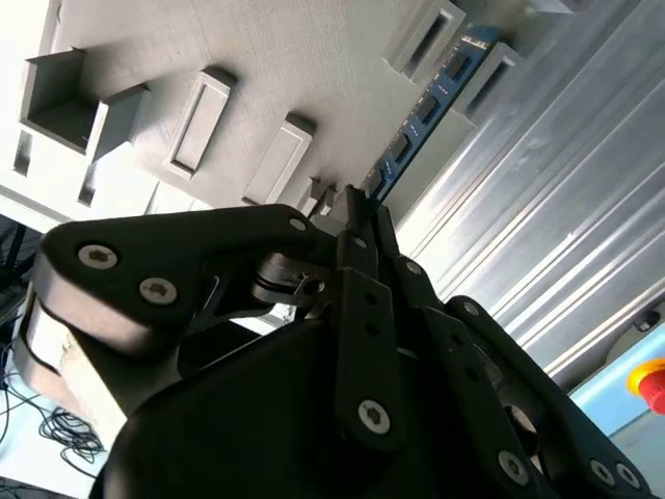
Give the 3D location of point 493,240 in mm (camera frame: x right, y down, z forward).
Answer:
(105, -4, 266)

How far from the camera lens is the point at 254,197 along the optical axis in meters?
0.24

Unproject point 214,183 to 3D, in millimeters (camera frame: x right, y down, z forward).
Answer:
(-69, -37, 244)

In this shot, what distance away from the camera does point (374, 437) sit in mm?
64

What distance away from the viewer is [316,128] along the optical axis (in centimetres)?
22.6

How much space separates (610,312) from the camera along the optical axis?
29.3cm

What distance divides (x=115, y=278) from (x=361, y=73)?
0.17 metres

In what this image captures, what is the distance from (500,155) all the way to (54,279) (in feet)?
0.75

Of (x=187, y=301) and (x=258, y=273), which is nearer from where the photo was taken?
(x=187, y=301)

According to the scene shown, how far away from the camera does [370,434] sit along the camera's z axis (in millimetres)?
64

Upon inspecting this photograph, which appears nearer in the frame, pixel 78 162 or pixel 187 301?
pixel 187 301

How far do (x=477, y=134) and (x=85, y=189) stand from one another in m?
0.24

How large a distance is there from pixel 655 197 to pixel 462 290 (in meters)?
0.13

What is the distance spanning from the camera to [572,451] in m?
0.09

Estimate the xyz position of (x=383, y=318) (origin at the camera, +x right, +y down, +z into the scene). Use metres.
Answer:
(0.012, 0.016, 0.092)

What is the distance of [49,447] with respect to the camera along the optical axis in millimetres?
1618

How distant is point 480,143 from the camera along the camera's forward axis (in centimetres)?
23.3

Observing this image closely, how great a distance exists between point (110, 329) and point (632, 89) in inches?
10.37

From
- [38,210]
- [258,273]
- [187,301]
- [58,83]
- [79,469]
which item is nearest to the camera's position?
[187,301]

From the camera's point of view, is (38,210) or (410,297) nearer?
(410,297)

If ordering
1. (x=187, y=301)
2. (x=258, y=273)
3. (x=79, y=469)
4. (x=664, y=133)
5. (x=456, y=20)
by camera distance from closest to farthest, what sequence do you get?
(x=187, y=301) < (x=258, y=273) < (x=456, y=20) < (x=664, y=133) < (x=79, y=469)

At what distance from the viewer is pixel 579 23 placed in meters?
0.20
